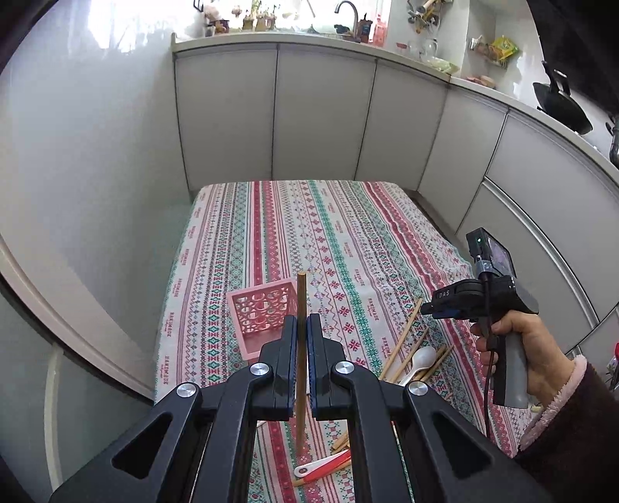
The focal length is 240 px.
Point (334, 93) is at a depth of 78.2 cm.
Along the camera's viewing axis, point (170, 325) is 30.2 cm out.
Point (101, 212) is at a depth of 35.3 cm.
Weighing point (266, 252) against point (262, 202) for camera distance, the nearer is point (266, 252).
